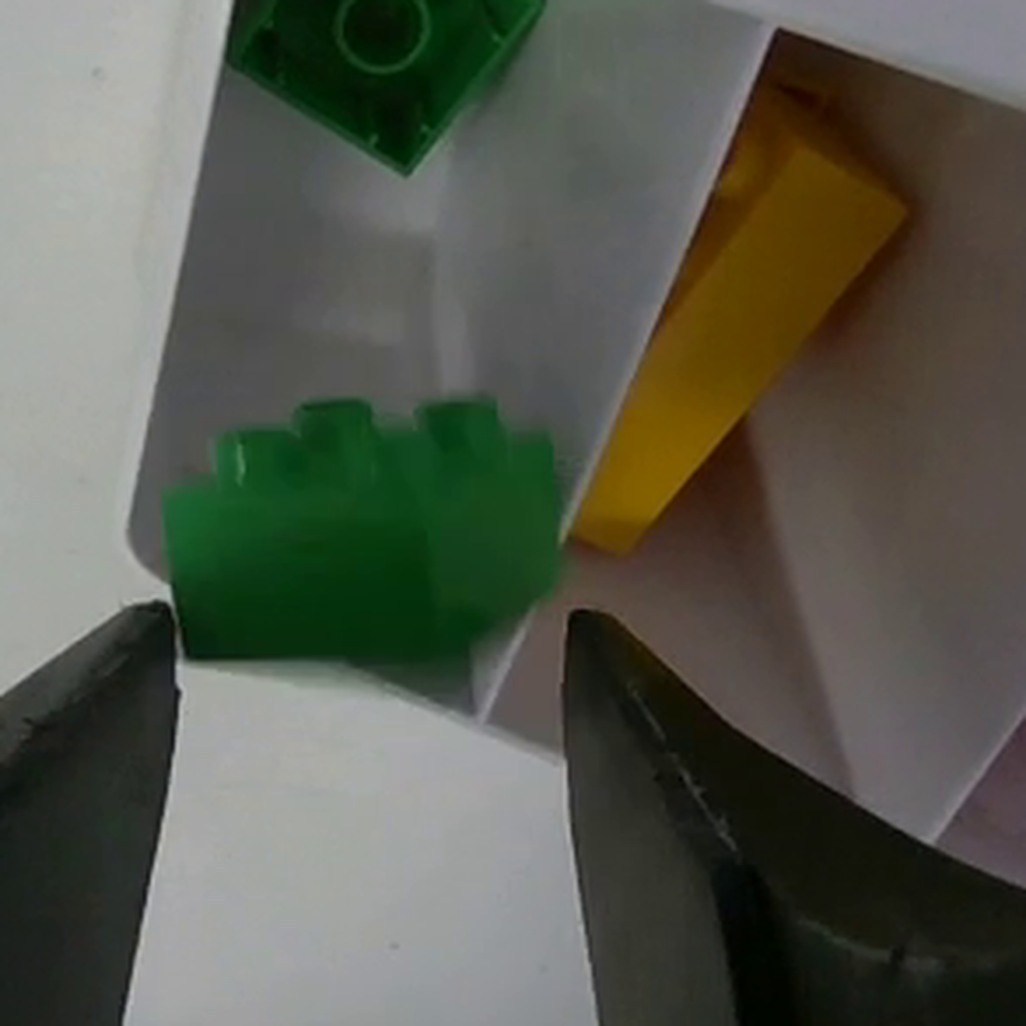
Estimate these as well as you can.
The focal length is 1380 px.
Input: Suppose the blurred green lego located at (x=351, y=534) gets towed away from the yellow lego located at (x=737, y=316). Which side of the blurred green lego located at (x=351, y=534) is at the front, right or left?
Output: Left
Input: Nudging the blurred green lego located at (x=351, y=534) so it sits further from the image's vertical centre line means moving it which way, right or left?
Output: Left
Input: Poking the yellow lego located at (x=737, y=316) so it moves away from the image's vertical centre line: left or right side?
Output: Left
